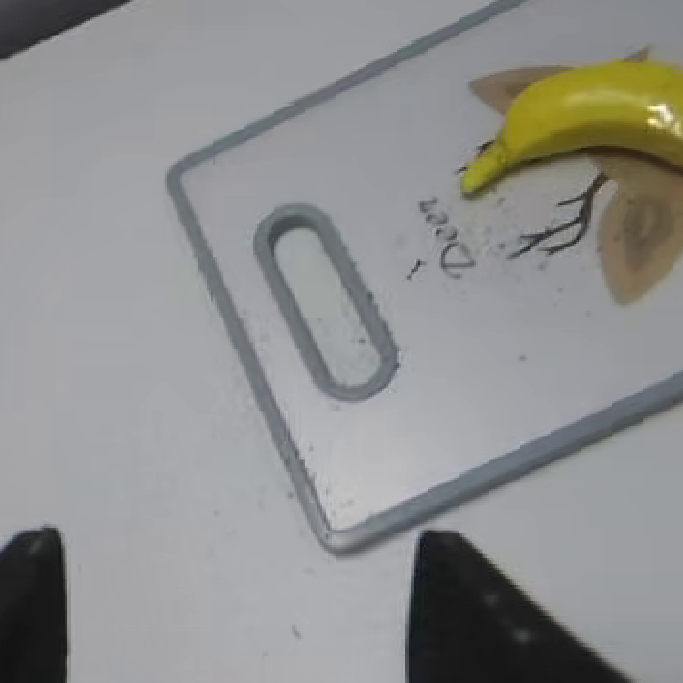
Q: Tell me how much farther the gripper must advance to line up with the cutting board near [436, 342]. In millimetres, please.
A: 296 millimetres
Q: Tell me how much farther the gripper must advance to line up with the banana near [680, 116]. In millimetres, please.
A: 308 millimetres
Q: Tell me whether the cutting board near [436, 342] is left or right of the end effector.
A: right
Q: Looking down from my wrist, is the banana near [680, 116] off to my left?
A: nope
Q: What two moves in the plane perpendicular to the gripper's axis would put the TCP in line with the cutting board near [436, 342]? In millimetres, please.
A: right: 93 millimetres; down: 72 millimetres
